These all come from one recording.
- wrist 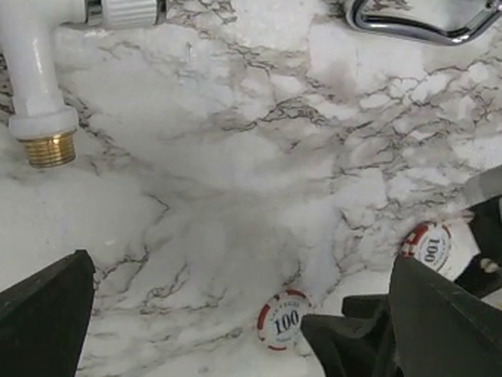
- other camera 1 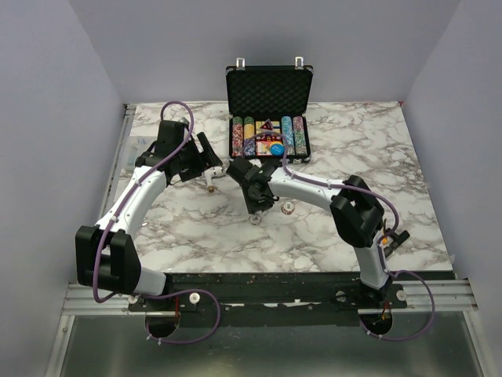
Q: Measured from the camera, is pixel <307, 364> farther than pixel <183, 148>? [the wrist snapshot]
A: Yes
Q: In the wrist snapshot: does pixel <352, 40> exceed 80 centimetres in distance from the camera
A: No
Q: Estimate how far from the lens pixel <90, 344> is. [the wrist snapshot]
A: Roughly 30.3 centimetres
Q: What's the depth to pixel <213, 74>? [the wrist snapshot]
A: Roughly 30.2 centimetres
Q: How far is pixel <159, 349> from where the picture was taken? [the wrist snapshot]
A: Roughly 32.5 centimetres
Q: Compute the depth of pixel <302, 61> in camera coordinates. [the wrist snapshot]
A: Roughly 32.8 centimetres
